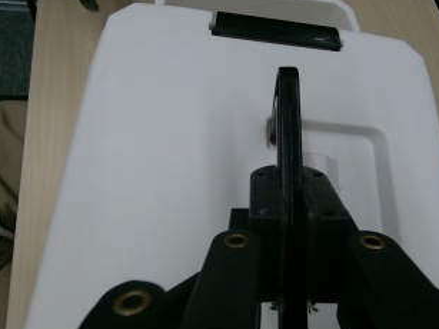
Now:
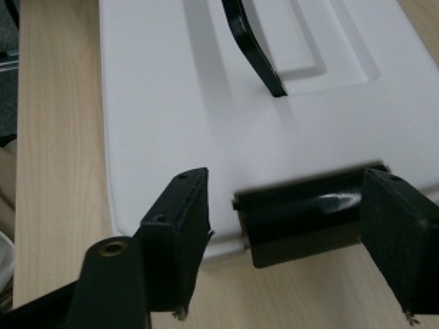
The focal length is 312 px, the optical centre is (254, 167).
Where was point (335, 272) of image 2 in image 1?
hidden
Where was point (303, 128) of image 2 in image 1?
hidden
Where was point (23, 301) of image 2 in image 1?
[17, 281]
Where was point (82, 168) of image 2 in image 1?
hidden
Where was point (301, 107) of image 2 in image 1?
hidden
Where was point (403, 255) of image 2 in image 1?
on the gripper
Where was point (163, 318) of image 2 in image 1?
hidden
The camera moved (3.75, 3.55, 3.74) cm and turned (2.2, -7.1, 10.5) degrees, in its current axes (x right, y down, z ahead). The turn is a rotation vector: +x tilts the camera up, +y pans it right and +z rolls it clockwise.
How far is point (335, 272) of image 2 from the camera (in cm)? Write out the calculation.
Same point in image 1: hidden, so can't triangulate
Depth ≈ 26.2 cm
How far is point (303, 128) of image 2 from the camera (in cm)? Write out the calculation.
Same point in image 1: hidden, so can't triangulate
Depth ≈ 15.0 cm
